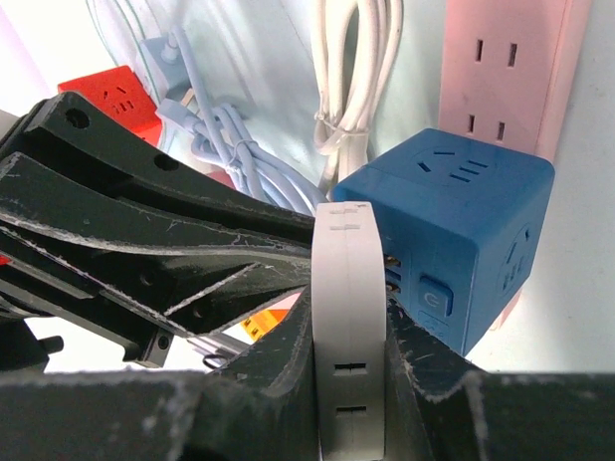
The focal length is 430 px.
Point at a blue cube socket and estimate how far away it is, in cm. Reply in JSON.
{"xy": [457, 189], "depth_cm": 14.7}
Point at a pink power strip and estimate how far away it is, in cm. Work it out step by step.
Position in the image: (512, 39)
Edges: (443, 53), (571, 81)
Apparent size = √((571 − 443)² + (81 − 53)²) = 131 px
Actual size ≈ 4.7 cm
Distance from the camera = focal length × actual size / apparent size = 430 × 4.7 / 131 = 15.4 cm
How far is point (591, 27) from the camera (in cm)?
15.0
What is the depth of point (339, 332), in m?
0.103
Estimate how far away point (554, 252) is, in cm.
20.6
